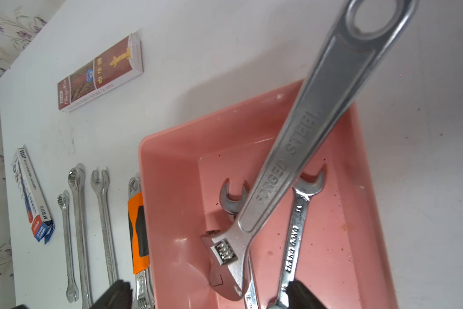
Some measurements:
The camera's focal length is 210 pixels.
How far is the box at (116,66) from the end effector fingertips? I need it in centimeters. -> Approx. 30.9 centimetres.
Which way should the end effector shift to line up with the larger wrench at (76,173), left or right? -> Left.
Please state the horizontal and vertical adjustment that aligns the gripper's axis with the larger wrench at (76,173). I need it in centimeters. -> Left: 21.8 centimetres, down: 7.6 centimetres.
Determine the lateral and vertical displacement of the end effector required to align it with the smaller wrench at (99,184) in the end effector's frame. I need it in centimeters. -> Left: 16.5 centimetres, down: 8.0 centimetres.
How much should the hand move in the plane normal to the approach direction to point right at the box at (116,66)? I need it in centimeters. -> Left: 12.6 centimetres, up: 7.8 centimetres.
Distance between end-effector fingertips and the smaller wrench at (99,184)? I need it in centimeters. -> Approx. 29.2 centimetres.
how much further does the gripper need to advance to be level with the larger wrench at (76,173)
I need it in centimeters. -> Approx. 25.9 centimetres.
